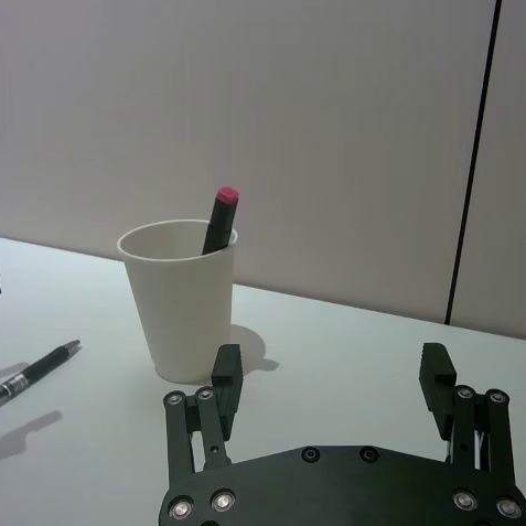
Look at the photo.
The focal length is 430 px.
In the real world, the longest dimension of the cup is about 5.1 inches.
The true width of the cup is 2.7 inches.
The range from the camera to the cup is 11.5 inches.
From the lens, the black pen at <19, 383> is about 12.9 inches away.
